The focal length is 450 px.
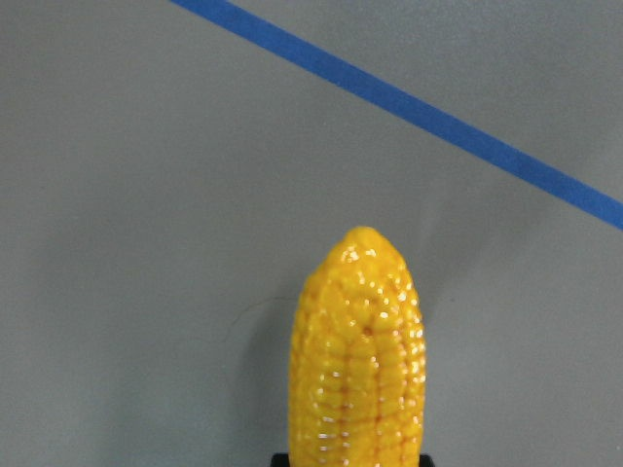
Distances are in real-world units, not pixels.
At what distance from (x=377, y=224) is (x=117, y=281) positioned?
121mm

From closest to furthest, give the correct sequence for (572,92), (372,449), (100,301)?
(372,449) < (572,92) < (100,301)

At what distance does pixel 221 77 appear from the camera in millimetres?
188

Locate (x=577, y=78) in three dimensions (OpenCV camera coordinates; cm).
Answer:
(10.9, -6.3, 18.4)

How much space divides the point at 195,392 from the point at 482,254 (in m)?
0.149

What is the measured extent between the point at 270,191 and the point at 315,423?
0.098m

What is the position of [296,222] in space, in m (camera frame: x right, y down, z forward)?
(-0.007, -0.004, 0.199)

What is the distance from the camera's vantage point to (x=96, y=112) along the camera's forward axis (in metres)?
0.192

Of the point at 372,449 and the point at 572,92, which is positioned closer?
the point at 372,449

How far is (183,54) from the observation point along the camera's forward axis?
0.186 m

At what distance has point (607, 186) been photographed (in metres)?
0.192

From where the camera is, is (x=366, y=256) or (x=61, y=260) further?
(x=61, y=260)

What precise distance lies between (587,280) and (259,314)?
149 mm

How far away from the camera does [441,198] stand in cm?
19.5

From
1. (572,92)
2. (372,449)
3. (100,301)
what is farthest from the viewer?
(100,301)

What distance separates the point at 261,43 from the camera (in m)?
0.185

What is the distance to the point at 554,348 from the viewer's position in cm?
20.7

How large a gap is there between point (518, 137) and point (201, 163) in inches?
5.34

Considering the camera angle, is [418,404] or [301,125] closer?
[418,404]

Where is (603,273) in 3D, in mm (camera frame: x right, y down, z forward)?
(130, 19, 200)

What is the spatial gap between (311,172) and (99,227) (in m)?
0.098

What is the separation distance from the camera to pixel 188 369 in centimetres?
21.4

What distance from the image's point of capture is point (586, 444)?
21.6 cm
